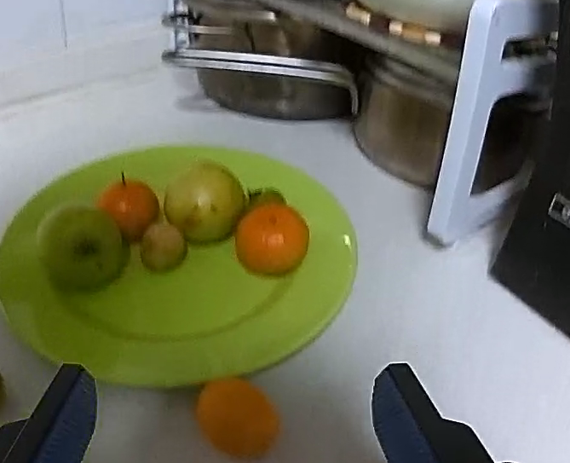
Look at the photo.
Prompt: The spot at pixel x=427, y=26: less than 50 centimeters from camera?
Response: Yes

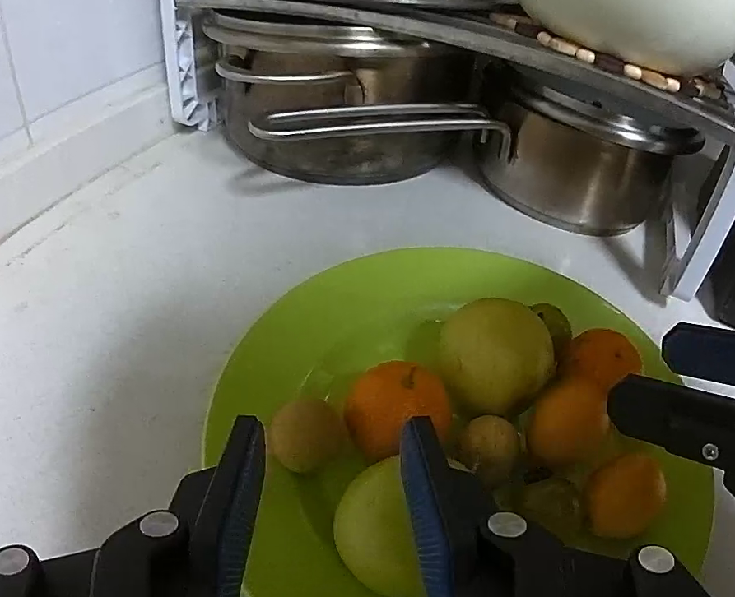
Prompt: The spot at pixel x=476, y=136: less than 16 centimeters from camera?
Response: No

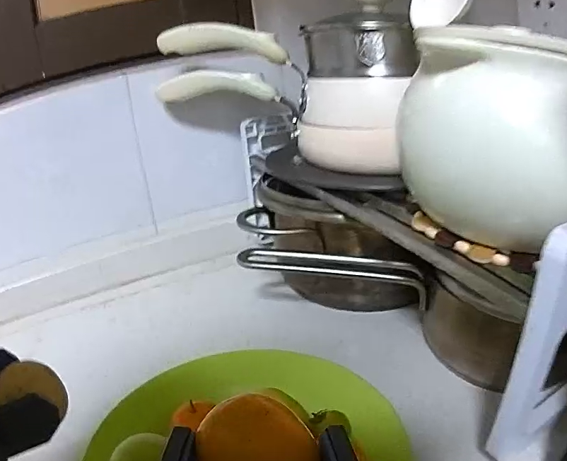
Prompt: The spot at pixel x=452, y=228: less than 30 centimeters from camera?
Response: Yes

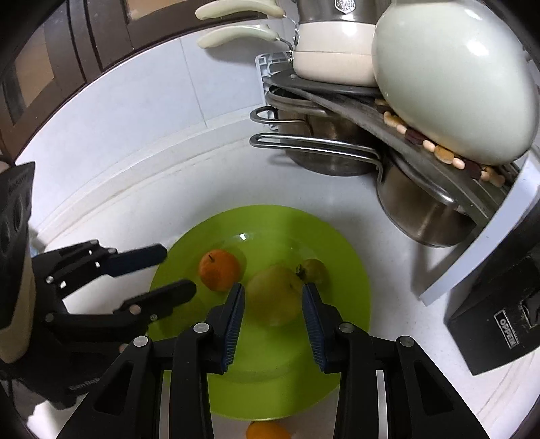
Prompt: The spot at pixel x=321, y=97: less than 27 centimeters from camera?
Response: Yes

